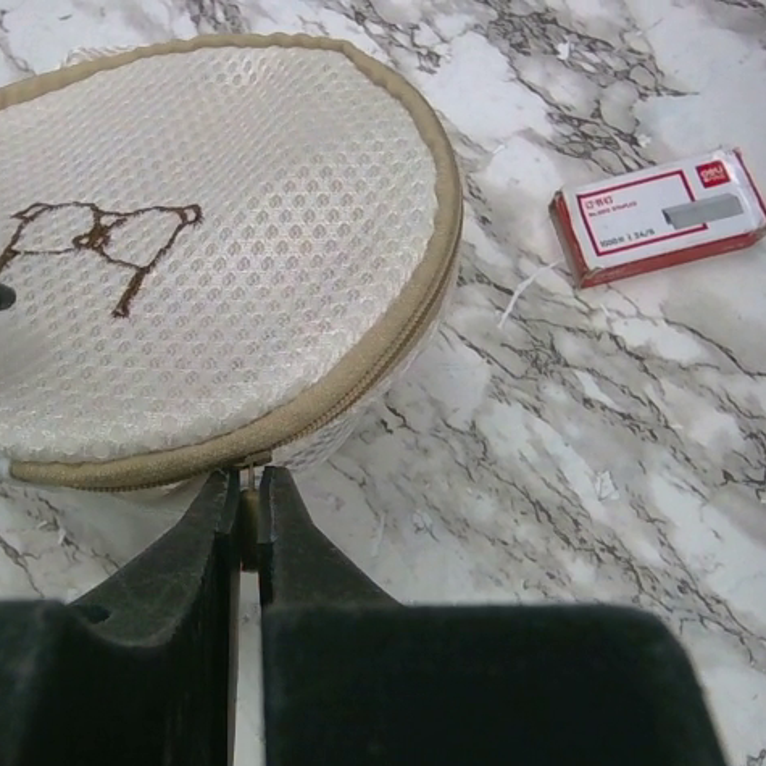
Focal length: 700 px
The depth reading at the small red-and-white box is 0.265 meters.
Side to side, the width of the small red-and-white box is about 0.039 meters.
